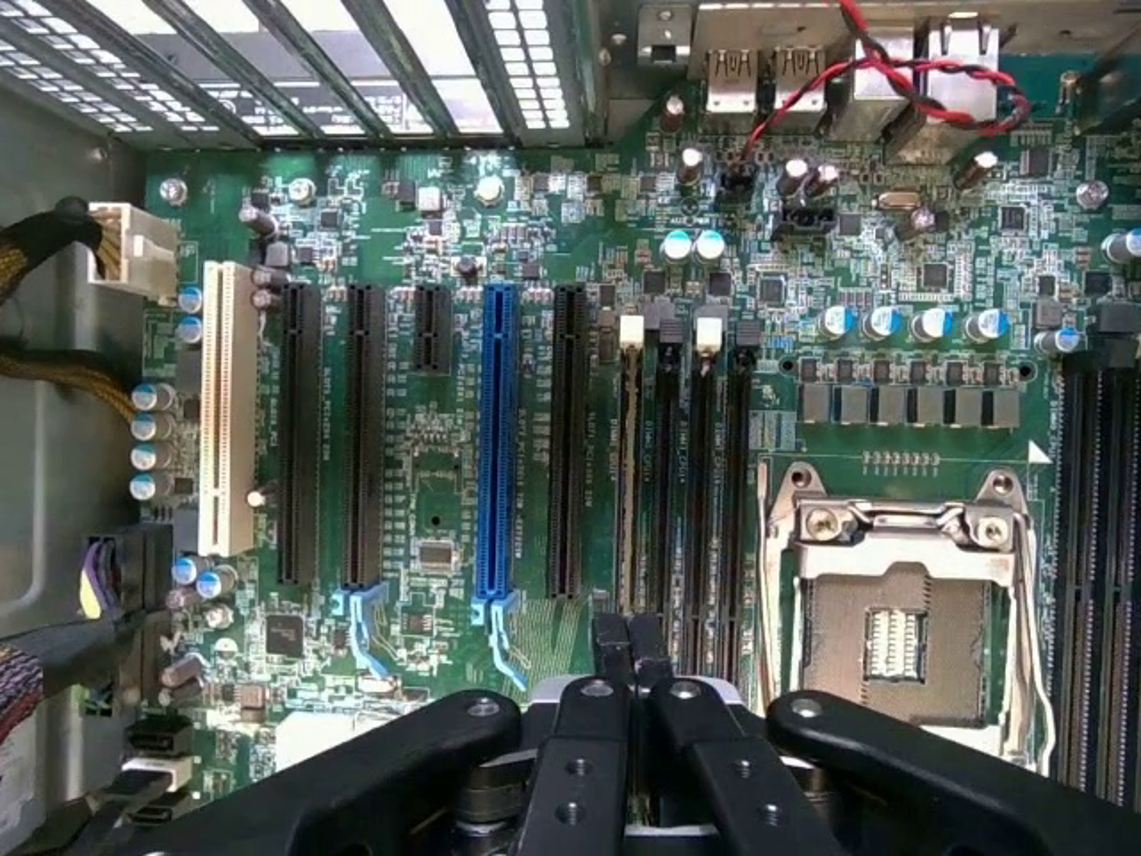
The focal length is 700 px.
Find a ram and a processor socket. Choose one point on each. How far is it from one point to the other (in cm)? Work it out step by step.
Ram: at (628, 480), depth ≈ 20.3 cm
Processor socket: at (892, 625), depth ≈ 19.8 cm
Offset across the image ≈ 8.5 cm
Depth offset = 20.3 − 19.8 = 0.5 cm
Straight-line distance = √(offset across the image² + depth offset²) = √(8.5² + 0.5²) = 8.5 cm
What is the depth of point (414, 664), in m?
0.213
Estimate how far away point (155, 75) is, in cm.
17.0
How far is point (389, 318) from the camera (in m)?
0.212
